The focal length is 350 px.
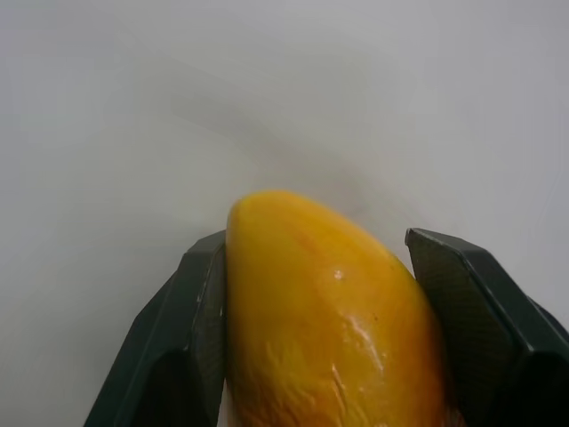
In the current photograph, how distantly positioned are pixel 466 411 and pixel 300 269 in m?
0.041

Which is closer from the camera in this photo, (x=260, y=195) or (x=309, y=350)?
(x=309, y=350)

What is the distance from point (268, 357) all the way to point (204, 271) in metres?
0.020

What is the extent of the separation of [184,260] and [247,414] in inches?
1.26

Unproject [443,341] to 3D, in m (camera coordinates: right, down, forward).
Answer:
(0.033, 0.027, 0.074)

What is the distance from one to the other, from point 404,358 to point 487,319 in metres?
0.016

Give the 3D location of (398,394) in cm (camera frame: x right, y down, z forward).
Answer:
(2.0, 3.1, 6.1)

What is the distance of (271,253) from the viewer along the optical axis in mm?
73

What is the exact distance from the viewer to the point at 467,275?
0.066 m

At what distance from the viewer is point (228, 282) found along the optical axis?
0.250 feet

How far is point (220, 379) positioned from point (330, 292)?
2.7 cm

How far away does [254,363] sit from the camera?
0.214 feet

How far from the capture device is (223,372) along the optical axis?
6.9 centimetres

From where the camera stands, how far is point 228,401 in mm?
69

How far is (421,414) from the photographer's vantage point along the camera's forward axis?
0.203ft

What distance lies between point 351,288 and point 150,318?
0.037 m

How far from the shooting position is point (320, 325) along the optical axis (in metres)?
0.063

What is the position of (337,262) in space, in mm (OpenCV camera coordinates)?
(10, 10, 70)

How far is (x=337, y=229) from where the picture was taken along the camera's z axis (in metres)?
0.077
